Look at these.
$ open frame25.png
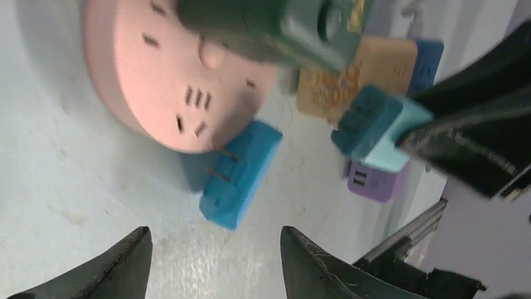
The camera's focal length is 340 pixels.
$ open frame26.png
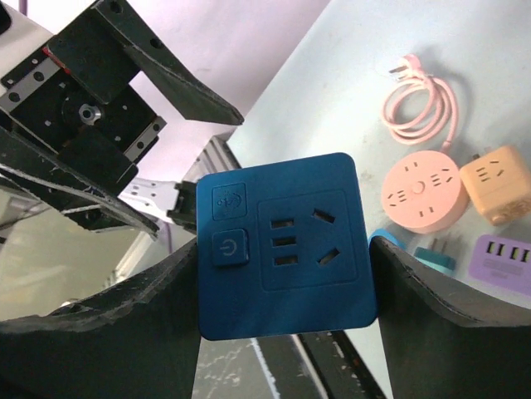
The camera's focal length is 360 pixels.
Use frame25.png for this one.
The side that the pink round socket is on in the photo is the left.
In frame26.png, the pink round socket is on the right.
